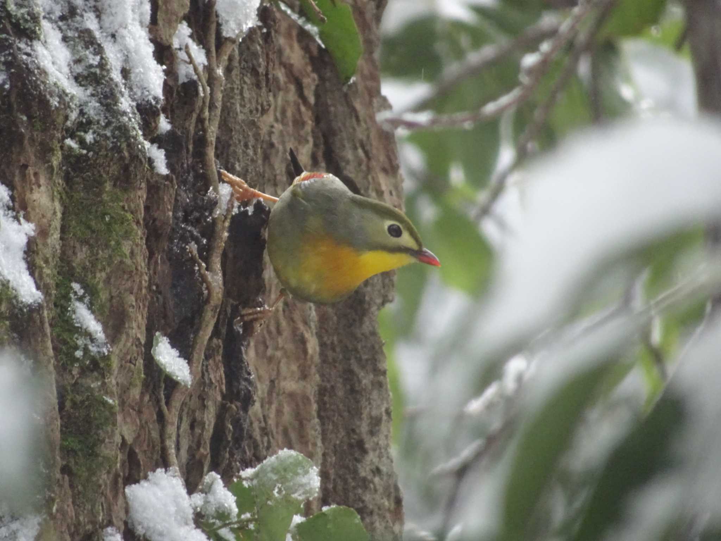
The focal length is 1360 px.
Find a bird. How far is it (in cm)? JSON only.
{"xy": [329, 237], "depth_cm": 50.5}
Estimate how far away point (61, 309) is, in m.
0.354
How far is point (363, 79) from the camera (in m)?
0.542
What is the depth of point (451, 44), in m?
0.728
